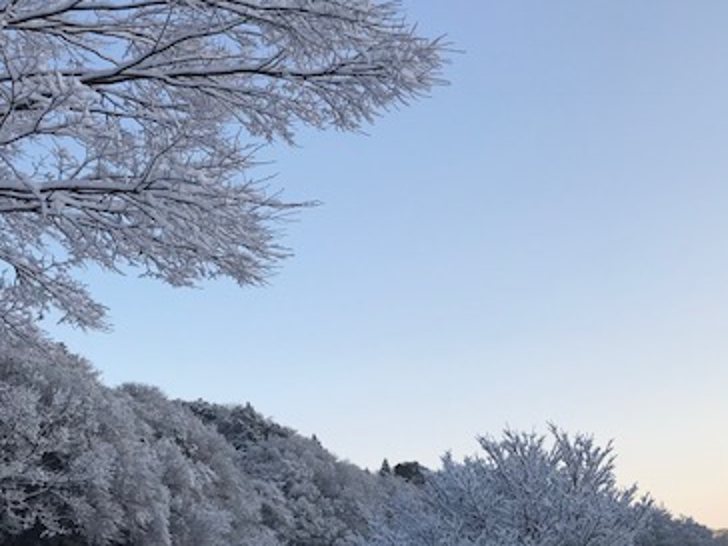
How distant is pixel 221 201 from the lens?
24.2 ft

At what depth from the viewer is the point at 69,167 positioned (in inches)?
296

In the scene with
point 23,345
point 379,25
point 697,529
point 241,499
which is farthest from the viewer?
point 241,499

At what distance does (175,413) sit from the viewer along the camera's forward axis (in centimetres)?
6933

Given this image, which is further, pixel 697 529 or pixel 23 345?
pixel 697 529

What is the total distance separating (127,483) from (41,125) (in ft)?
151

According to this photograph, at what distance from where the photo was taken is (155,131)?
797 cm

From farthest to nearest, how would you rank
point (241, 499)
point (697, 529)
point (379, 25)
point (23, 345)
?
1. point (241, 499)
2. point (697, 529)
3. point (23, 345)
4. point (379, 25)

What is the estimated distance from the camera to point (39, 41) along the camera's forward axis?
7.78 m

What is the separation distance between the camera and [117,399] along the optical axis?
5526 cm

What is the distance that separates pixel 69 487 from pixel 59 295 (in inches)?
1695

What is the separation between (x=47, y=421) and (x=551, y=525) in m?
34.0

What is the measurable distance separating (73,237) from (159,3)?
6.82 feet

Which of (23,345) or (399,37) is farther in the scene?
(23,345)

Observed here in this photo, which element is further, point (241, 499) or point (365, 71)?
point (241, 499)

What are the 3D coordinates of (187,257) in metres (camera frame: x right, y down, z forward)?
(-1.46, -0.13, 7.59)

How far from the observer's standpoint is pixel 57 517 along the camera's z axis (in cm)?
4693

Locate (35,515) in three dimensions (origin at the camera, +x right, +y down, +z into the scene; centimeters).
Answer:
(-1623, 1192, 4564)

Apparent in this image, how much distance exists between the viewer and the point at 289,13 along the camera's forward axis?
6951mm

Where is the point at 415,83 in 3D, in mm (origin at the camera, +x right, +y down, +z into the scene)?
(398, -1483, 7118)

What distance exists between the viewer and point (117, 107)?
27.0ft

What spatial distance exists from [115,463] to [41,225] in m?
44.9

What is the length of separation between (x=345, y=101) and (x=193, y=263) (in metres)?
1.84
